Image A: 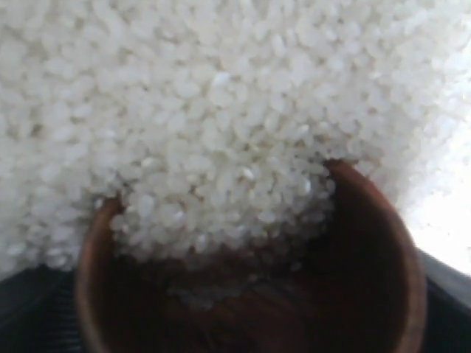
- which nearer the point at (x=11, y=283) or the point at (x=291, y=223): the point at (x=11, y=283)
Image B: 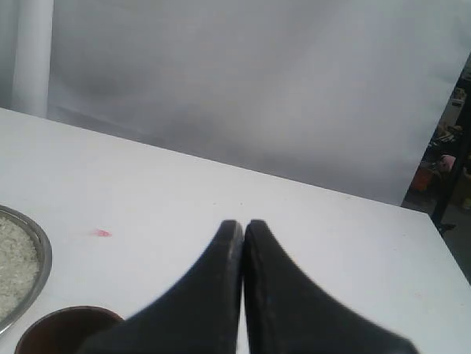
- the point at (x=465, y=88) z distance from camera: 3.169m
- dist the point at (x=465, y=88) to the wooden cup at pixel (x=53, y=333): 3.621m
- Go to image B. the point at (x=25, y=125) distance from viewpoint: 0.704m
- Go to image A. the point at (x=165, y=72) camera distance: 0.077m
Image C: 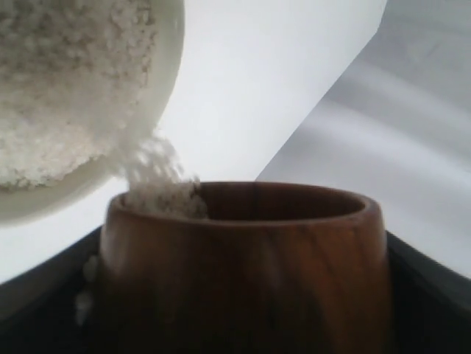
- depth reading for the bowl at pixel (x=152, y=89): 0.179m
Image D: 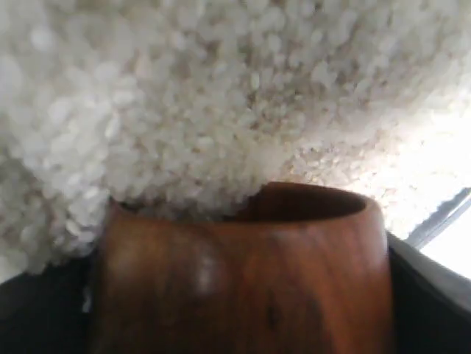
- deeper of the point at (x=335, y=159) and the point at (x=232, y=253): the point at (x=335, y=159)
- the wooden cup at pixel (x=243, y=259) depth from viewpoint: 0.067m
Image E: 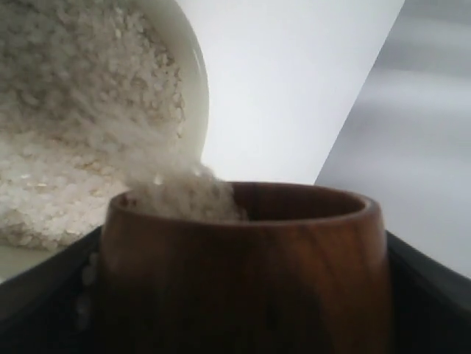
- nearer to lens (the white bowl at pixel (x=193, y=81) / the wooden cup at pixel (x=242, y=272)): the wooden cup
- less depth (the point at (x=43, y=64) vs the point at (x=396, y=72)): the point at (x=43, y=64)
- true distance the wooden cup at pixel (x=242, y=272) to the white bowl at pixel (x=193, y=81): 0.129m
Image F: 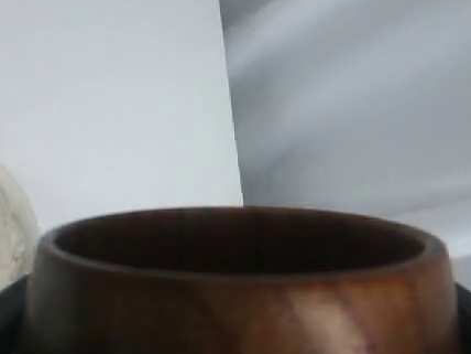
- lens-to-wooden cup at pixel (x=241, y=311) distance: 0.067m
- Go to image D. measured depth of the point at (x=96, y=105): 0.070m
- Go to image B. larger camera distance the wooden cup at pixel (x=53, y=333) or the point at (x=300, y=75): the point at (x=300, y=75)
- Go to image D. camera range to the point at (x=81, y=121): 0.071m
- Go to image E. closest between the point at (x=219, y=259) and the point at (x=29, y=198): the point at (x=219, y=259)
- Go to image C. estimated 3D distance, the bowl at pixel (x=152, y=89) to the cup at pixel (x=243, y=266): 0.131m
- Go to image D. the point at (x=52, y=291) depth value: 0.076m
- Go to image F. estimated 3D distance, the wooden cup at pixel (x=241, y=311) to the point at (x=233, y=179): 0.593m
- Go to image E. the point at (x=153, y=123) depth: 0.169m
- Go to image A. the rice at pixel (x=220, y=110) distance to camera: 0.082m
